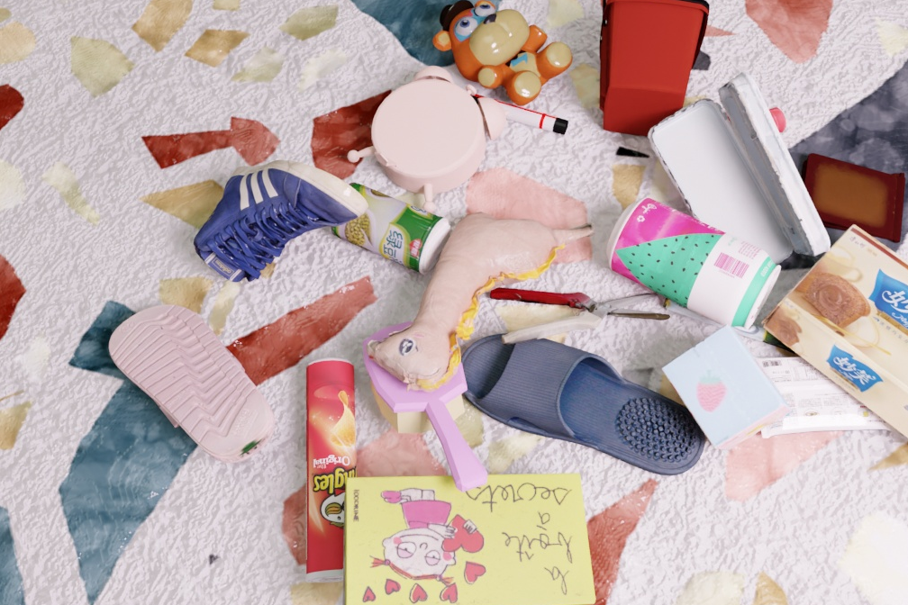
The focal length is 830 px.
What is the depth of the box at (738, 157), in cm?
87.4
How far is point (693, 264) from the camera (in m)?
0.829
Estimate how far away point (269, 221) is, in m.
0.832
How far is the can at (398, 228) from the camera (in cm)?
92.5
